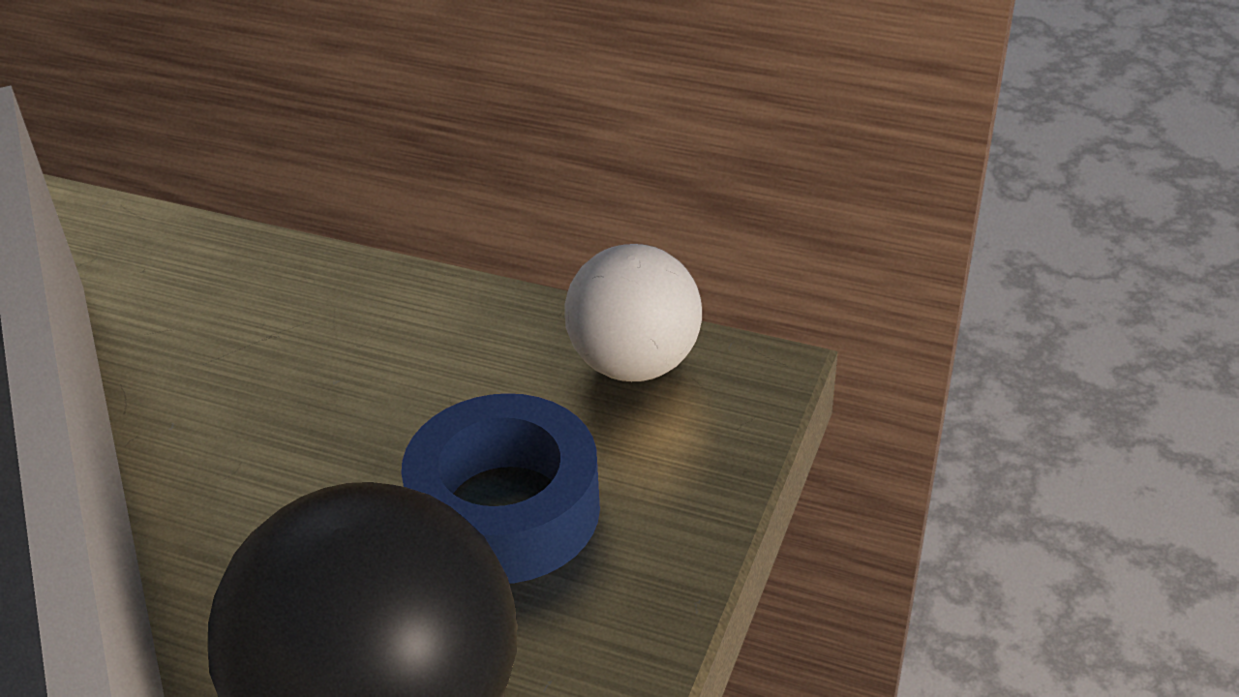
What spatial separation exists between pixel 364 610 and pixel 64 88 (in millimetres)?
698

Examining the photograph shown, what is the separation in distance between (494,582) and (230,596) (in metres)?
0.054

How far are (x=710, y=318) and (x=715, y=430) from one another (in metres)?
0.404

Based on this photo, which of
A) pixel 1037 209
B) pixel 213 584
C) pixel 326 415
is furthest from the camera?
pixel 1037 209

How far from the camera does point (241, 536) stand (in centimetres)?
38.0

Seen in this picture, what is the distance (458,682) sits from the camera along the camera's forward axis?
0.950 feet

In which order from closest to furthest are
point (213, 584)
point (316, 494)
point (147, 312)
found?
point (316, 494) → point (213, 584) → point (147, 312)

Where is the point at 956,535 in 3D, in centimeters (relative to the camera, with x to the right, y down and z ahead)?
(28.6, 15.9, 120.7)

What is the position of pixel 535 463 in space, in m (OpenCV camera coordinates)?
(-0.023, 0.032, 0.393)

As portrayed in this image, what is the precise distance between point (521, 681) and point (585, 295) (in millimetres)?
112

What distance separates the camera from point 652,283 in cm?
39.6

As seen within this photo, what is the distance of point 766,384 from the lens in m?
0.418

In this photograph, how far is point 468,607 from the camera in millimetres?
293

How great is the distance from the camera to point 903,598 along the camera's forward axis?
2.945 ft

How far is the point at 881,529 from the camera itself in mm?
864

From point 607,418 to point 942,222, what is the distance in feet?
1.149

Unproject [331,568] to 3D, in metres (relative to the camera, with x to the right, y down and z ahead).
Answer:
(-0.058, 0.044, 0.286)

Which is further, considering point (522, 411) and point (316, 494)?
point (522, 411)

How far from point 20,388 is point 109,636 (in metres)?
0.070

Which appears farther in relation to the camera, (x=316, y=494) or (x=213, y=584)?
(x=213, y=584)

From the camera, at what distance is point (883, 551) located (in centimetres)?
87.7

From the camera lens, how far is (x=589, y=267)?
1.327 feet

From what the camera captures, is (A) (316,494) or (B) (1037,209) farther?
(B) (1037,209)
